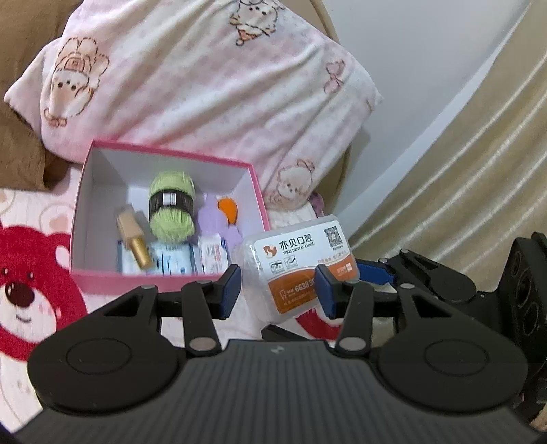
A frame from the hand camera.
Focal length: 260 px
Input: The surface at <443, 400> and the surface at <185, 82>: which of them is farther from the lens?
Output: Seen from the camera, of the surface at <443, 400> and the surface at <185, 82> the further one is the surface at <185, 82>.
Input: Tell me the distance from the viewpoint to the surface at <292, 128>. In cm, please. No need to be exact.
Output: The z-distance from the camera to the surface at <292, 128> is 45cm.
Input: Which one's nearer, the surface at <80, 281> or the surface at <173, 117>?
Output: Out of the surface at <80, 281> and the surface at <173, 117>, closest to the camera is the surface at <80, 281>.
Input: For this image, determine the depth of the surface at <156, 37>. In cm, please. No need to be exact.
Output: In camera coordinates, the surface at <156, 37> has a depth of 26cm.
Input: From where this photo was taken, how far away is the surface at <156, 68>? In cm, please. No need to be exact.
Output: The surface at <156, 68> lies at roughly 29cm from the camera.
